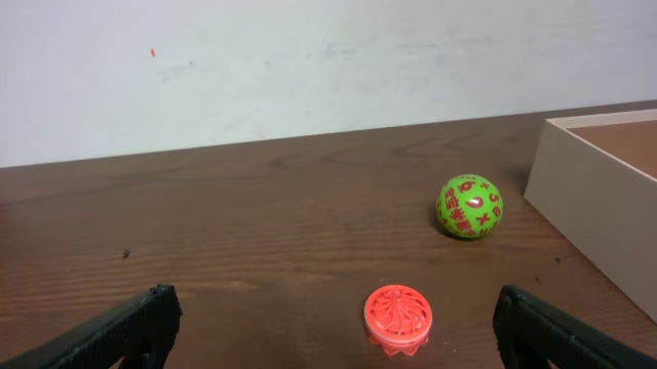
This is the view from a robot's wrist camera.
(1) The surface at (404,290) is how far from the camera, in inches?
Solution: 10.8
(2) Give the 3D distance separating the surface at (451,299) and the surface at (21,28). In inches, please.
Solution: 25.9
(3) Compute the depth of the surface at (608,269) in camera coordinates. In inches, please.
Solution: 11.8
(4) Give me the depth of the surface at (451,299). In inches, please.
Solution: 11.6
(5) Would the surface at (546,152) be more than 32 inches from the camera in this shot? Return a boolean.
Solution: False
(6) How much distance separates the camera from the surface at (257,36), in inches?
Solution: 19.9
